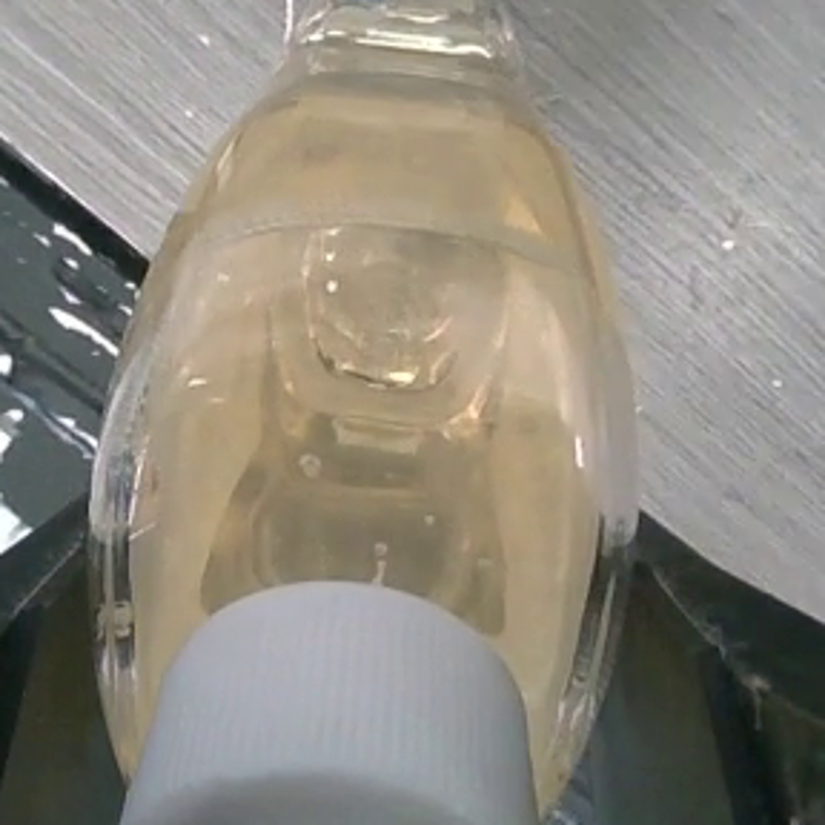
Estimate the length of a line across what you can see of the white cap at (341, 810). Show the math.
Actual size: about 2.8 cm
Edge pixels: (124, 810), (534, 810)
Size in the image = 534 - 124 = 410 px
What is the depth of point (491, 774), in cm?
7.4
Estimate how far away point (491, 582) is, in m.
0.093
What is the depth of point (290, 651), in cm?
7.7
